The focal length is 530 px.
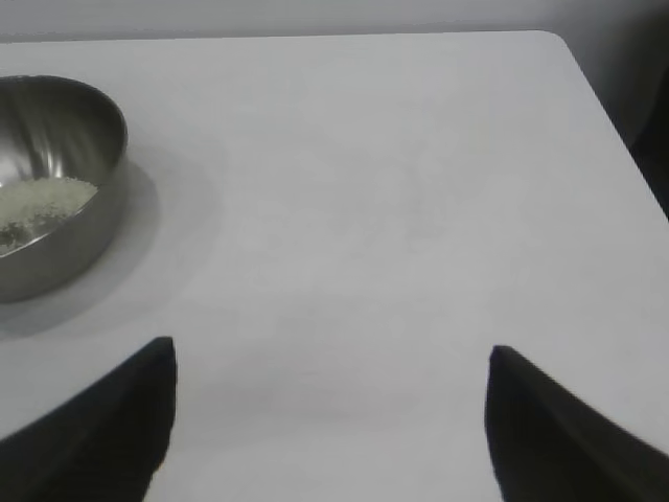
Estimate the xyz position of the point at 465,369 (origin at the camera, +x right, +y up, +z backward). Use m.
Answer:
(0.077, -0.078, -0.323)

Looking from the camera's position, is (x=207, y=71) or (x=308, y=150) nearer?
(x=308, y=150)

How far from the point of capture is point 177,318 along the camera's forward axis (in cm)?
34.7

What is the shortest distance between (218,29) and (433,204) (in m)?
0.338

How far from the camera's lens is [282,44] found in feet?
1.832

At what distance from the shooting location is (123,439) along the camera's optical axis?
9.4 cm

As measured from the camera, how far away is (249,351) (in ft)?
1.084

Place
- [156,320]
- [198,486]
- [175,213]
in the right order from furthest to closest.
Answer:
[175,213], [156,320], [198,486]

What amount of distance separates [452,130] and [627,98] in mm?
339

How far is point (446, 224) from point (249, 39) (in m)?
0.314

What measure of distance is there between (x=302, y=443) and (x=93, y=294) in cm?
17.4

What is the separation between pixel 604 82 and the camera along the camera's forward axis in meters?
0.653

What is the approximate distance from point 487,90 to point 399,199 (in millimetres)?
169

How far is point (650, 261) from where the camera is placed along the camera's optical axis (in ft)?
1.228

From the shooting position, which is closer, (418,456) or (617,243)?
(418,456)

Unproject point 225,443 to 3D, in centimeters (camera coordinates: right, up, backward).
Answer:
(-6.2, -11.2, -29.5)

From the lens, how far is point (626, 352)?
1.080 ft

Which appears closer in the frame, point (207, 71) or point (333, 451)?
point (333, 451)

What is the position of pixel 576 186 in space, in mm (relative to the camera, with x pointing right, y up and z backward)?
(187, 41, -423)

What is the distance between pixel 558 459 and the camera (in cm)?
8.9

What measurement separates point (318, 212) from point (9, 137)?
0.237 m

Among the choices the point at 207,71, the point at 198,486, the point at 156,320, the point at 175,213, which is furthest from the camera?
the point at 207,71

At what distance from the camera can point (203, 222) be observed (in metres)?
0.400
